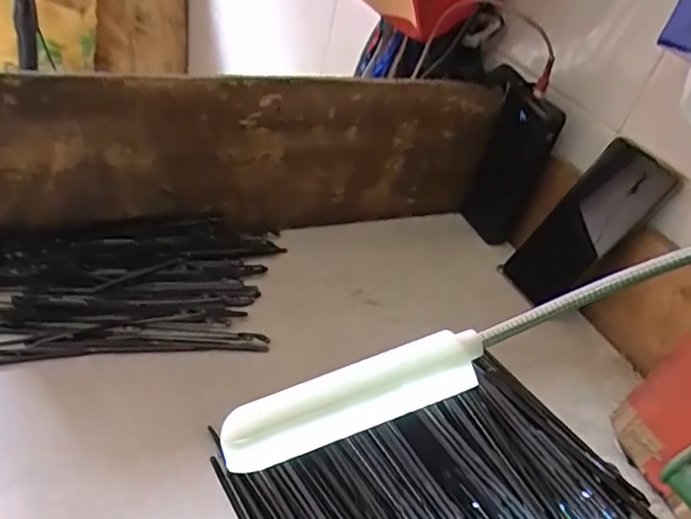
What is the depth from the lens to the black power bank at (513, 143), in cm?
64.7
